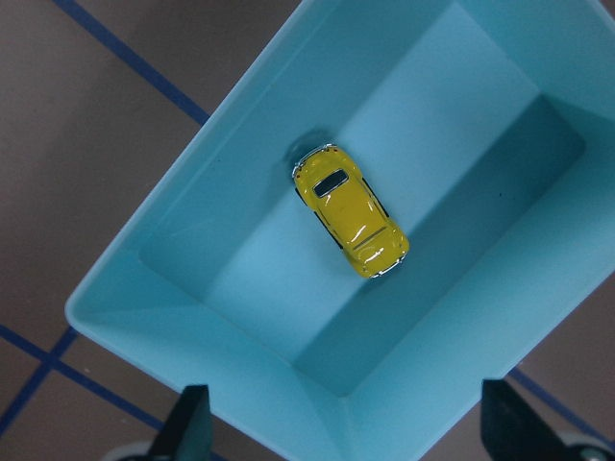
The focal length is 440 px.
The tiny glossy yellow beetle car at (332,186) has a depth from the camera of 0.311 m.
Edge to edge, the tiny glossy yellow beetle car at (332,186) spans 0.042 m.
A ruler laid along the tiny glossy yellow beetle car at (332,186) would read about 0.108 m.
